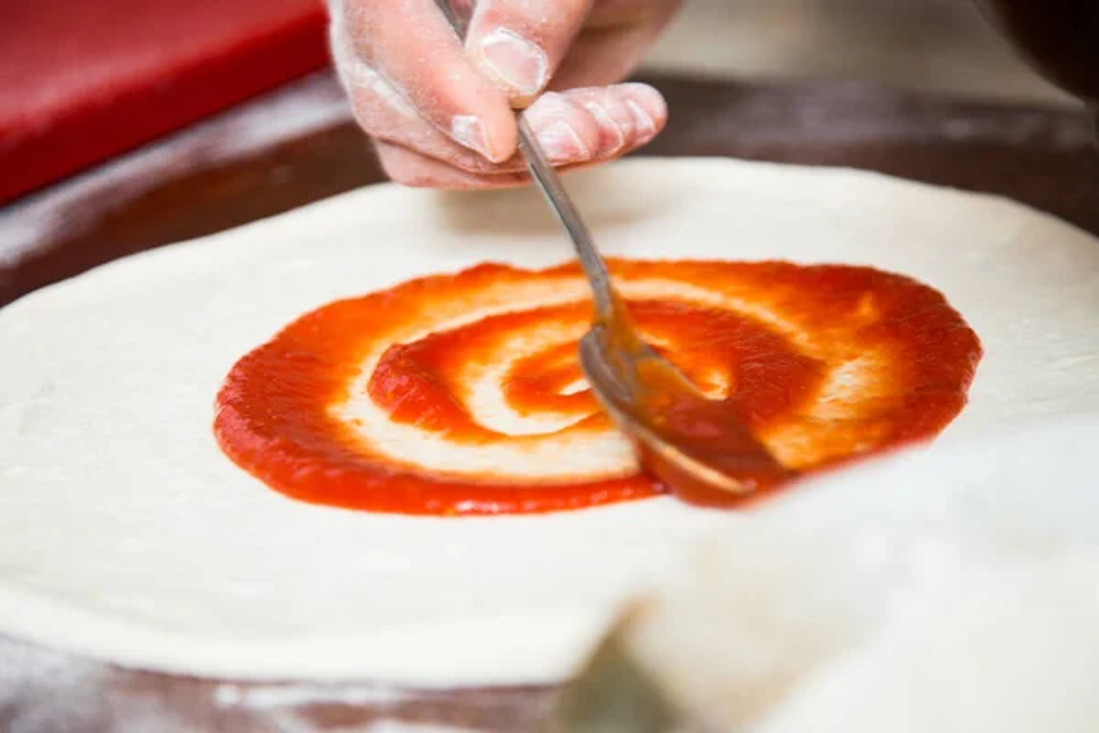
- Can you measure the red sauce spiral @ (533,409) to the spoon handle @ (568,218)? Use meters.
= 0.046
- how far away is pixel (403,292) from the camera in this shot
Use meters.
= 0.496
- Let me know whether the spoon handle @ (568,218) is farther from the camera than 0.8 metres. Yes or no?
= no
- What distance separates pixel (74,490) from the camera? Use meters.
= 0.415
- Tell me the distance from the viewpoint to pixel (356,332). Use meters.
= 0.477
- Is the red sauce spiral @ (533,409) more distant from the camera than 0.7 metres? Yes or no?
= no
